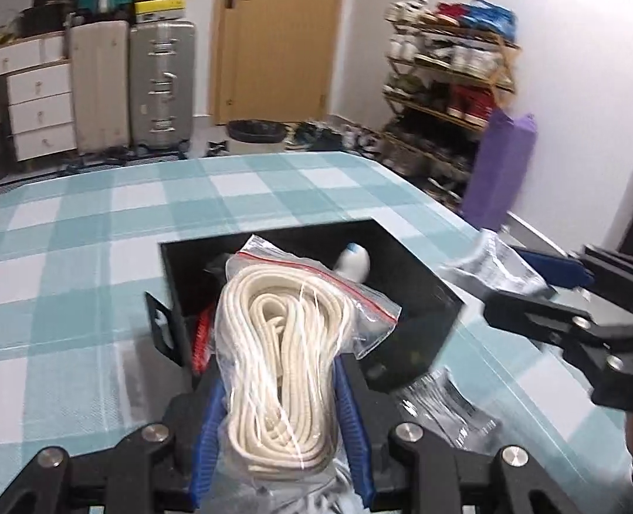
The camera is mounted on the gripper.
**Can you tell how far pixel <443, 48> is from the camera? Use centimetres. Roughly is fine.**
128 cm

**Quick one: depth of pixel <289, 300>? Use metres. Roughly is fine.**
0.13 m

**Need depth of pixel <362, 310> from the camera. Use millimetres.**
148 mm

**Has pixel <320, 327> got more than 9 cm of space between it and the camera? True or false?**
true

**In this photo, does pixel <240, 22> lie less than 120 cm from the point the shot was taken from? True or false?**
false

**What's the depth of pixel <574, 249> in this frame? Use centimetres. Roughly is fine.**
117 cm

